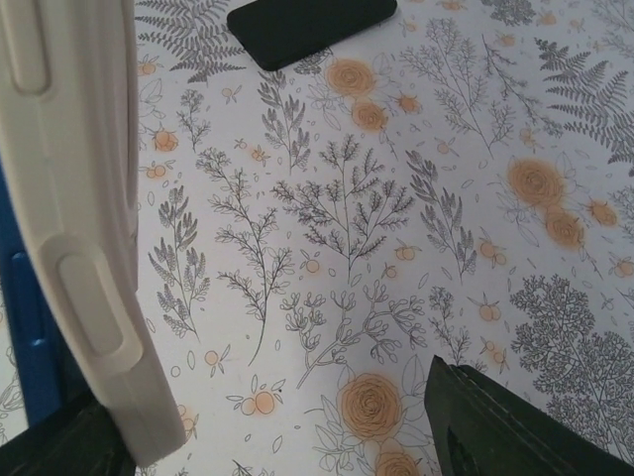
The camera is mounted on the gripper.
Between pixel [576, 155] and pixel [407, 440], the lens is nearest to pixel [407, 440].
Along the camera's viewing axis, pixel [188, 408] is twenty-five centimetres out.
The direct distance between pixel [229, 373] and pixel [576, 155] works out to thirty-three centimetres.
